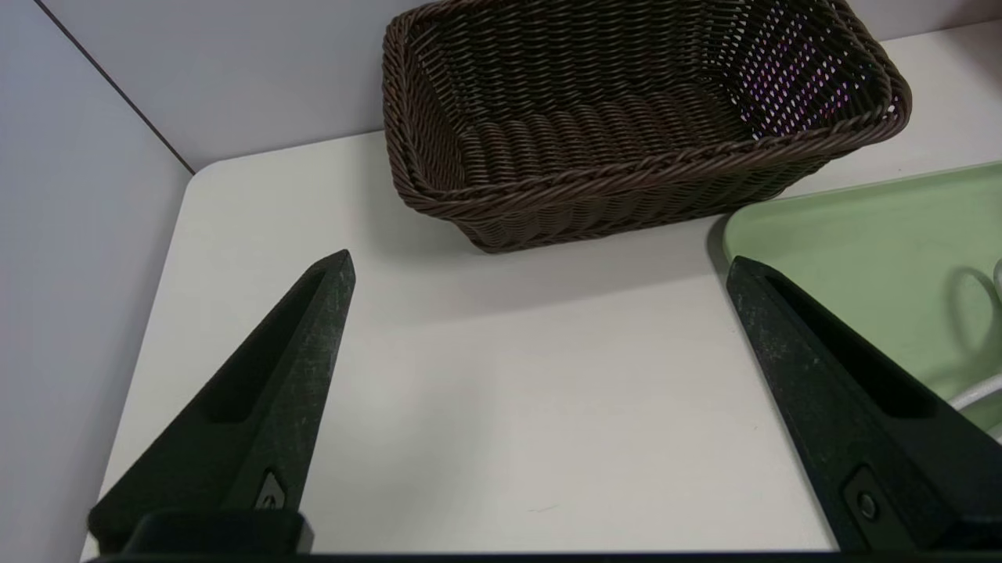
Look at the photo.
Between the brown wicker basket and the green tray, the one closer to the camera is the green tray.
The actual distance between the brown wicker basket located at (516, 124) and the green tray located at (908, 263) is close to 30 centimeters.
